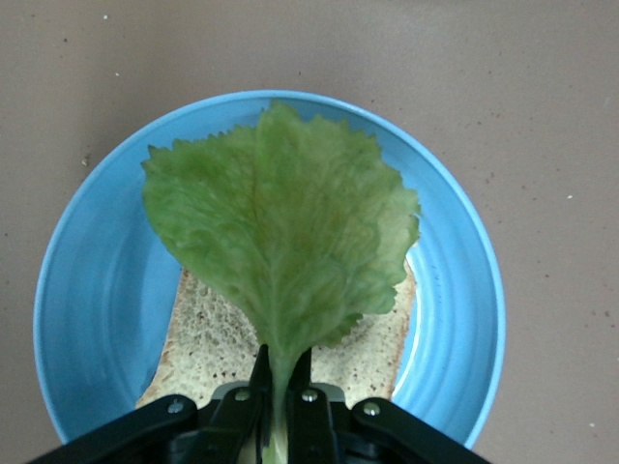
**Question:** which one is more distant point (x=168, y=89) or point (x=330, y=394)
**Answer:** point (x=168, y=89)

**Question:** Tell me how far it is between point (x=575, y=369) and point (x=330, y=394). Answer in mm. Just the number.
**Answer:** 144

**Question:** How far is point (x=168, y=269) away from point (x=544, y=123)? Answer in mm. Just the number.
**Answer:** 200

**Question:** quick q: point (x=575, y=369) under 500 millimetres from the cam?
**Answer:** Yep.

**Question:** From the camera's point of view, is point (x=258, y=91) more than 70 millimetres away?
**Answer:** Yep.

